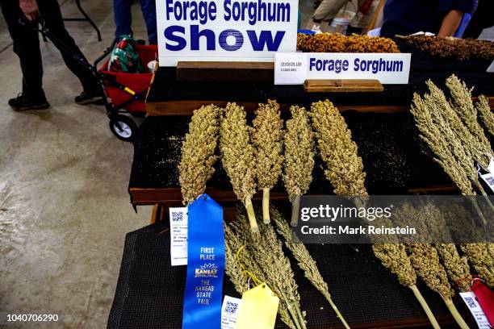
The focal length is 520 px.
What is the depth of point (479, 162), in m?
1.492
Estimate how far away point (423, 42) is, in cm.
215.0
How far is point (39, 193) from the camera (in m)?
2.376
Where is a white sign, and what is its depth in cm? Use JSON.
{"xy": [341, 67], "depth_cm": 173.6}
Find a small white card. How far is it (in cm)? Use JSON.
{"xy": [178, 235], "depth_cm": 135.9}
